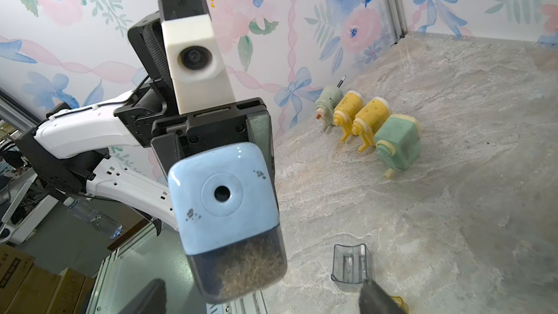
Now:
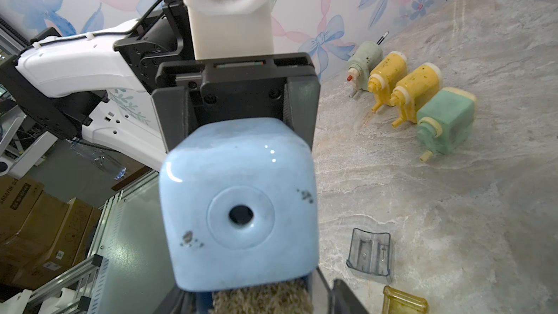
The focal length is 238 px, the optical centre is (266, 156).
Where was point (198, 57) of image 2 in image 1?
[181, 112]
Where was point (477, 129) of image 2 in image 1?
[427, 145]
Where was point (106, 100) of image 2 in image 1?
[108, 156]
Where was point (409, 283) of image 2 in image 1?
[389, 287]
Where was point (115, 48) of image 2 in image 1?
[115, 114]
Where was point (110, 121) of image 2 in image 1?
[111, 175]
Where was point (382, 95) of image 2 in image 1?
[347, 127]
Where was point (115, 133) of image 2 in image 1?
[115, 184]
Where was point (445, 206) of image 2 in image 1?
[410, 214]
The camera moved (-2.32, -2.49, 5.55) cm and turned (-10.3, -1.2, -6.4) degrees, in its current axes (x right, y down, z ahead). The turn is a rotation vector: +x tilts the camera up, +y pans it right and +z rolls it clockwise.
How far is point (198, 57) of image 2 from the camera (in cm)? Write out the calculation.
In image 1: (181, 112)
Lens distortion: small, but non-square pixels can throw off triangulation
Depth ~ 15.0 cm
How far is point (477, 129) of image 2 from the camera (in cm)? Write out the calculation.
In image 1: (427, 145)
Lens distortion: small
Without the rotation = (427, 145) rotated by (10.3, 1.2, 6.4) degrees = (440, 120)
Disparity in x = 440 - 477 = -37 px
Pixels from centre = 440 - 266 = 174 px
Depth = (focal length * move right - pixels from centre * move ahead) / disparity = (238 * (-2.32) - 174 * 5.55) / (-37) = (-552.16 - 965.7) / (-37) = -1517.86 / (-37) = 41.0 cm
